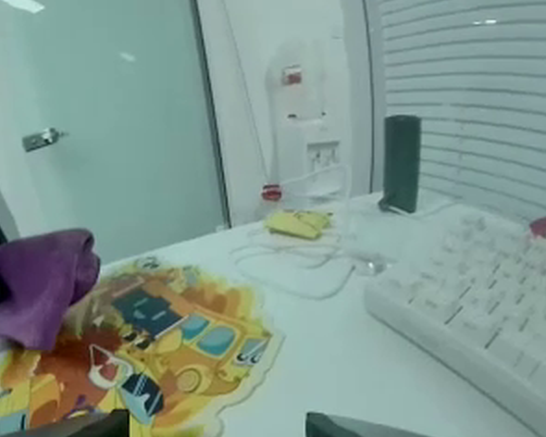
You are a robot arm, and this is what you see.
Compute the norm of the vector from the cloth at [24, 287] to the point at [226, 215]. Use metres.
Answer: 1.40m.
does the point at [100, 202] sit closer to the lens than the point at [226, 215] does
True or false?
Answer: True.
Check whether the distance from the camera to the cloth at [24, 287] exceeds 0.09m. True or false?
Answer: True.
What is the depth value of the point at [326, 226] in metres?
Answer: 0.33m.
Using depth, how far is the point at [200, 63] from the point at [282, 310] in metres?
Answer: 1.36m.
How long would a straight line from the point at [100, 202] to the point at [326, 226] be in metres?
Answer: 1.27m.
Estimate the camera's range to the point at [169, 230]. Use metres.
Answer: 1.41m.
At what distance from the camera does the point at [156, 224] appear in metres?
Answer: 1.37m.
